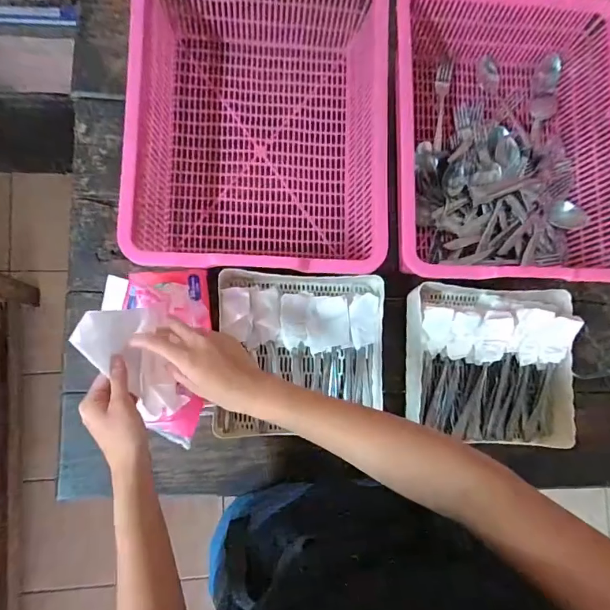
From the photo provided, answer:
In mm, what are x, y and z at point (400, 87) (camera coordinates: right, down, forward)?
(119, -266, 559)

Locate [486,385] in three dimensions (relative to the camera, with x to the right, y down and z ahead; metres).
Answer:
(0.247, 0.112, 0.575)

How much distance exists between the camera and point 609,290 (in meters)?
0.604

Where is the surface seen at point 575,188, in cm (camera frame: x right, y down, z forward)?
(38.3, -16.1, 62.7)

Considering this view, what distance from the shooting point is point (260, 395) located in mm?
410

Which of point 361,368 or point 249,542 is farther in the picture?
point 361,368

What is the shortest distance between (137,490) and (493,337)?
456 millimetres

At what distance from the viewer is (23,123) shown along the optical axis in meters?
1.390

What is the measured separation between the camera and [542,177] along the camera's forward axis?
621mm

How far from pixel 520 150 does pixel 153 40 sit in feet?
1.678

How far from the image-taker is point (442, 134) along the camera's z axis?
63.8cm

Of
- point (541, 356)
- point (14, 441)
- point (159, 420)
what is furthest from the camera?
point (14, 441)

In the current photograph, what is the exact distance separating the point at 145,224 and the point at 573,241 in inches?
22.95

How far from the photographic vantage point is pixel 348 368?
0.578 m

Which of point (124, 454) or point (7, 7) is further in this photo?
point (7, 7)

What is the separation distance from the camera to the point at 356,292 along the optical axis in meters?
0.561

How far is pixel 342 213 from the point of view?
614 millimetres

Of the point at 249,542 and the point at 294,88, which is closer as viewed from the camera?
the point at 249,542

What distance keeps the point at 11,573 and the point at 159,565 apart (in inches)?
41.08

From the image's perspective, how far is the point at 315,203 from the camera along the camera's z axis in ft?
2.030

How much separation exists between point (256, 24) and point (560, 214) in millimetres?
480

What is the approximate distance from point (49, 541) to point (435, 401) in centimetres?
120.2

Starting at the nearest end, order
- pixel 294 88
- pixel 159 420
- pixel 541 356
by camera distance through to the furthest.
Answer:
1. pixel 159 420
2. pixel 541 356
3. pixel 294 88
